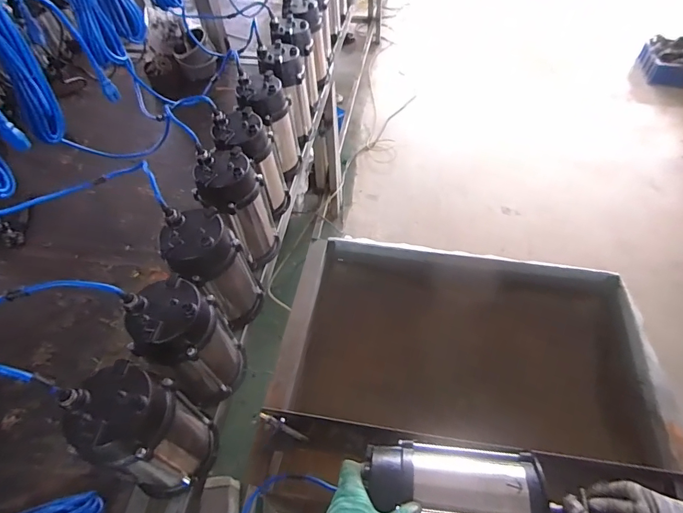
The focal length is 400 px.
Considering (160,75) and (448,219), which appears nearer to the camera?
(160,75)

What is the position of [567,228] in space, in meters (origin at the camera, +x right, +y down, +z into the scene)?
(1.081, -0.135, 1.866)

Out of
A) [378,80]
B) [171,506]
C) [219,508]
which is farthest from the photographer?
[378,80]

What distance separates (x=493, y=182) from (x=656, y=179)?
0.735 m

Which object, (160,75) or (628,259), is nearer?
(160,75)

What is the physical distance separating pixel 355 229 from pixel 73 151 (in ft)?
3.974

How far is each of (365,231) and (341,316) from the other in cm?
109.6

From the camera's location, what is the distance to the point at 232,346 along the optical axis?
2.568 ft

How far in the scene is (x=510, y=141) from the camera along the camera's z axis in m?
2.174

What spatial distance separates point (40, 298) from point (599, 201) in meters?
2.104

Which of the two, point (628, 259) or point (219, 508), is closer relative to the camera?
point (219, 508)

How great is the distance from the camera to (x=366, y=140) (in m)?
2.360

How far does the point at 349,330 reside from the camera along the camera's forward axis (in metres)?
0.982

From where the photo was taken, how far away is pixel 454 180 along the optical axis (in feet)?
6.933

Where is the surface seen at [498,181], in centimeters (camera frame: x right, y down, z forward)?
(82.2, -39.2, 205.7)

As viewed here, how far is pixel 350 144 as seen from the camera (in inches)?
92.18

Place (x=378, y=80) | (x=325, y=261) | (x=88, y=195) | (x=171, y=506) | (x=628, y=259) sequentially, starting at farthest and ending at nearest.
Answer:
1. (x=378, y=80)
2. (x=628, y=259)
3. (x=88, y=195)
4. (x=325, y=261)
5. (x=171, y=506)

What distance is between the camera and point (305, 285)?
90.5 cm

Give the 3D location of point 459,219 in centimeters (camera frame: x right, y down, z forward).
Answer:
(60.7, -18.8, 202.1)

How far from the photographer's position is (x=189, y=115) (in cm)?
115.4

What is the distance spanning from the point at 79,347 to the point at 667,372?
79.68 inches

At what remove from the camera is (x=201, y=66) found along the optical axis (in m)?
1.362

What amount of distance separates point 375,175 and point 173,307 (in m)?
1.727
